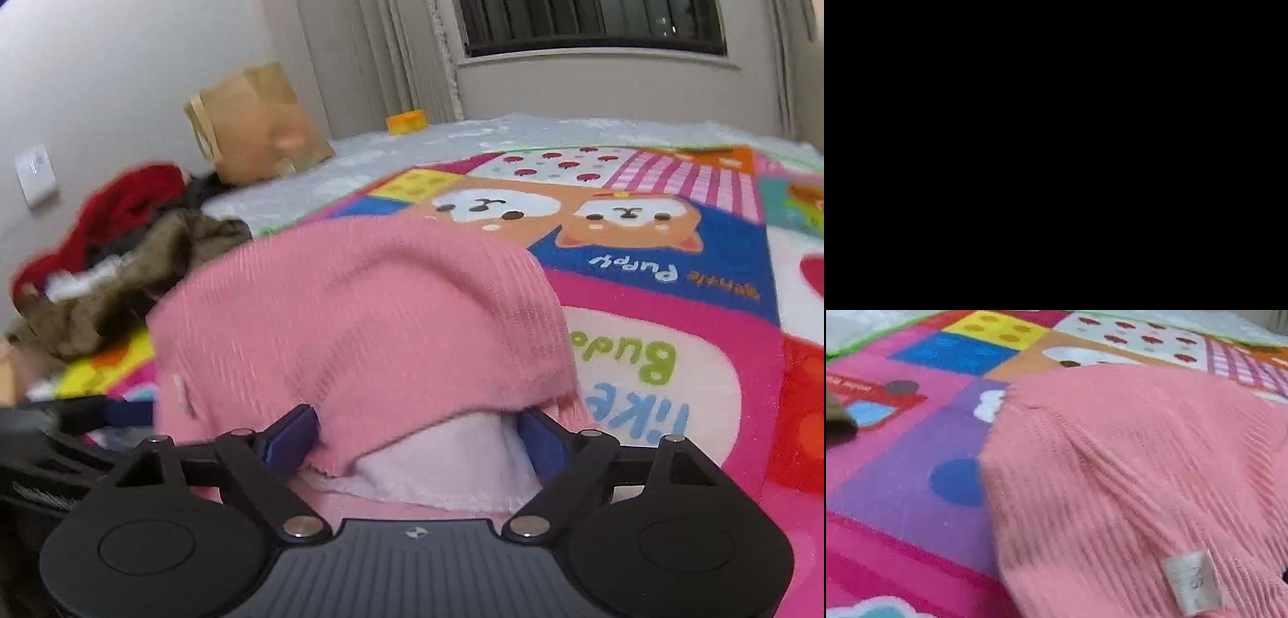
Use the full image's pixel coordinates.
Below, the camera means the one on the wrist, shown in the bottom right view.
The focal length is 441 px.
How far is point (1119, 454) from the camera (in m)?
0.134
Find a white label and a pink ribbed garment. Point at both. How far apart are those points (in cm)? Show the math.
White label: at (1190, 582), depth ≈ 12.5 cm
Pink ribbed garment: at (1151, 509), depth ≈ 12.8 cm
Gap in the image plane ≈ 2.4 cm
Depth gap = 12.8 - 12.5 = 0.3 cm
Total distance = sqrt(gap in the image plane^2 + depth gap^2) = sqrt(2.4^2 + 0.3^2) = 2.4 cm
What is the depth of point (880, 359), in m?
0.333
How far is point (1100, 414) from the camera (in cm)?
14.5
